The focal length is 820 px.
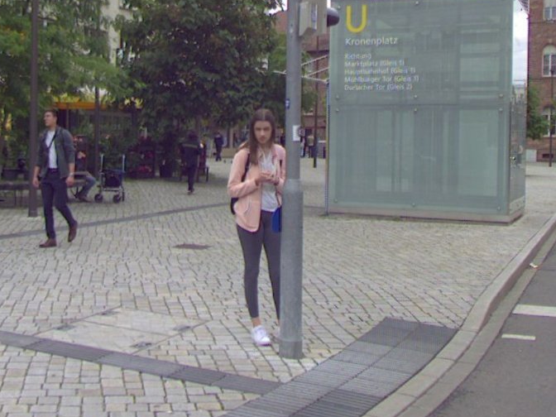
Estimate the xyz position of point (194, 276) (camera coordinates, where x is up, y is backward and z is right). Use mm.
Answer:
(-683, -8629, -894)

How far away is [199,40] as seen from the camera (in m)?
24.4

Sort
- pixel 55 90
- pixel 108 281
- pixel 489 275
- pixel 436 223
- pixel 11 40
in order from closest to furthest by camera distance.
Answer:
1. pixel 108 281
2. pixel 489 275
3. pixel 11 40
4. pixel 436 223
5. pixel 55 90

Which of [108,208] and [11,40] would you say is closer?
[11,40]

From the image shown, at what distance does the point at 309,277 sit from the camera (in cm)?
876

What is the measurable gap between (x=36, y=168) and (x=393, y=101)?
7.40m

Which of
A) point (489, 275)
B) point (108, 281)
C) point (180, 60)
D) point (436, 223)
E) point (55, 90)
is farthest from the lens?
point (180, 60)

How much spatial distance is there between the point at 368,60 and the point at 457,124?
6.69ft

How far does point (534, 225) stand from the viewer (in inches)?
590

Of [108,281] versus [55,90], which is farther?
[55,90]

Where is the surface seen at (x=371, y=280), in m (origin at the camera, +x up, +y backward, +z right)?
(-0.71, -8.81, 0.96)

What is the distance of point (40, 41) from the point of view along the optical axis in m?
14.6

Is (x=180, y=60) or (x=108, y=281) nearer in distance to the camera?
(x=108, y=281)

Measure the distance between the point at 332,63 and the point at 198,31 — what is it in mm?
9614

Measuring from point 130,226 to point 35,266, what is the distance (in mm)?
4527

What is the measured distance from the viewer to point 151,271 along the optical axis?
901 cm

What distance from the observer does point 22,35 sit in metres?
14.2

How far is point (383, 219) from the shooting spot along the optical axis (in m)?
15.5

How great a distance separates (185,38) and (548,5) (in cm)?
6362

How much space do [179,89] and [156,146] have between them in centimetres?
276

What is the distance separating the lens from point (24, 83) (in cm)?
1495

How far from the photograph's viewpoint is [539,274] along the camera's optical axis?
10.2 meters

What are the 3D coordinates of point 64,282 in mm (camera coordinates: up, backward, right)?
(-721, -8157, -2152)
